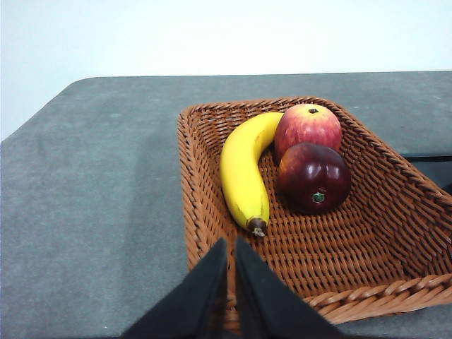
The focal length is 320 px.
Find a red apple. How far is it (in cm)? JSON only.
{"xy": [308, 127], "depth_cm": 31.5}
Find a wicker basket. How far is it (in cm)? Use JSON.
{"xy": [395, 212], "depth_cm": 26.4}
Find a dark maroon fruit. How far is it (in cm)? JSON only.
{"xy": [314, 179], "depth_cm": 26.9}
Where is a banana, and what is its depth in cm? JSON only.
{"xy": [244, 177], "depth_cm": 28.2}
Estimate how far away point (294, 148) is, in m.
0.291
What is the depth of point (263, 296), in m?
0.080
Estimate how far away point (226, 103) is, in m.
0.393
